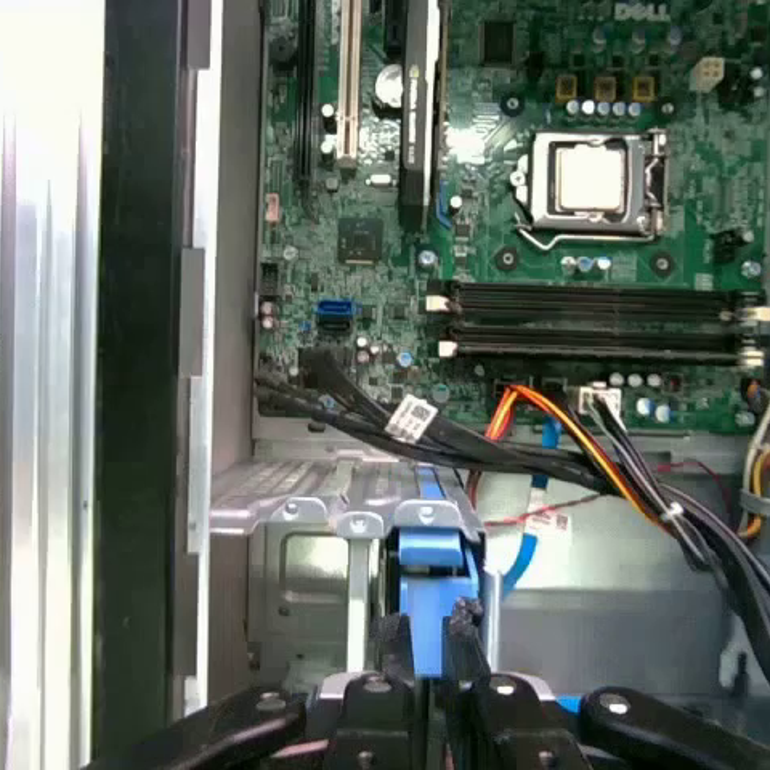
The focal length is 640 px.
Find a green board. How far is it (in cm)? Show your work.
Location: (717, 167)
Edges: (265, 201), (767, 217)
Span in the image = sqrt((767 - 265)^2 + (217 - 201)^2) = 502 px
Real span ≈ 24.6 cm
Distance = focal length * real span / span in the image = 640 * 24.6 / 502 = 31.4 cm
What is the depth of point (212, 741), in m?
0.094
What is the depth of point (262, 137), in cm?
30.8
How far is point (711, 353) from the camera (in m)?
0.305
